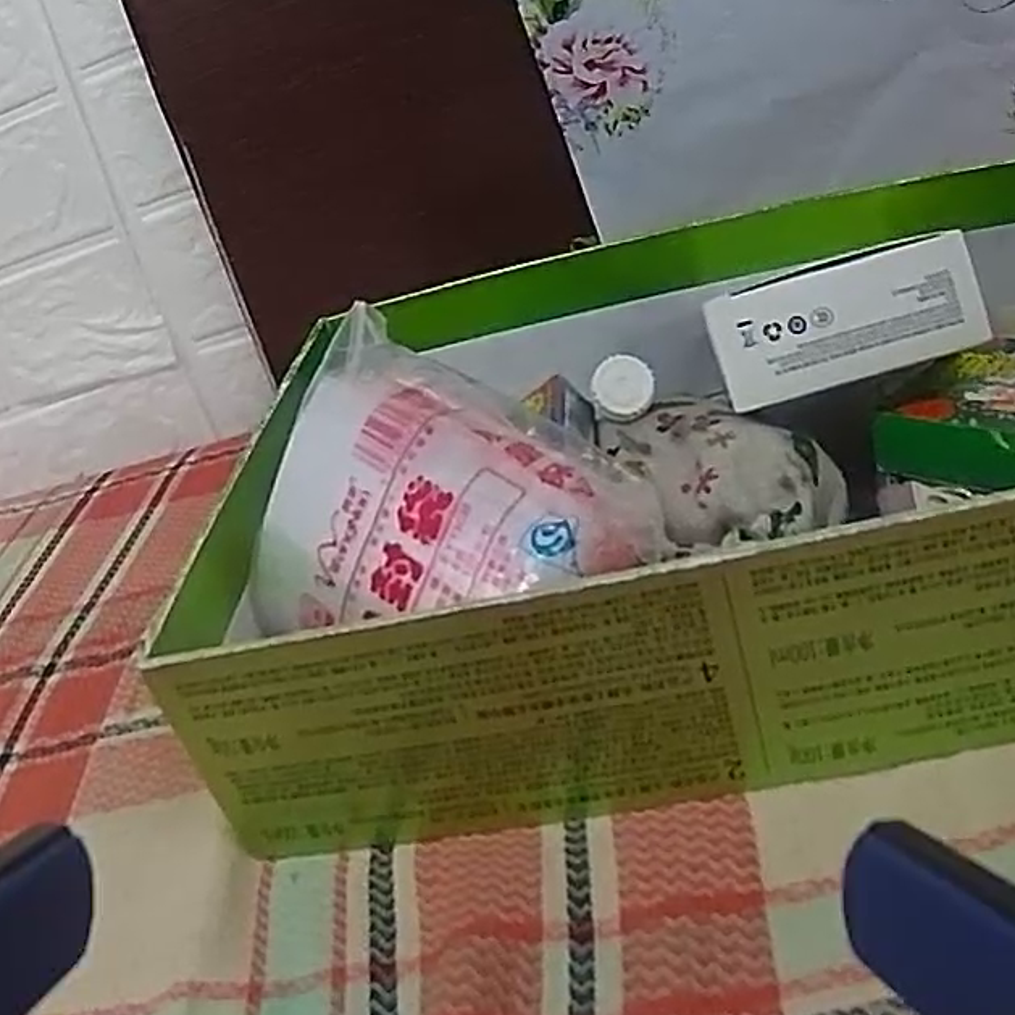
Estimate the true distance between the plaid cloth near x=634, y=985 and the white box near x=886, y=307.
About 0.183 m.
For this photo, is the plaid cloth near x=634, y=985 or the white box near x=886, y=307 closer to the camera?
the plaid cloth
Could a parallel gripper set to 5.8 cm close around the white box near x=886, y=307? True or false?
true
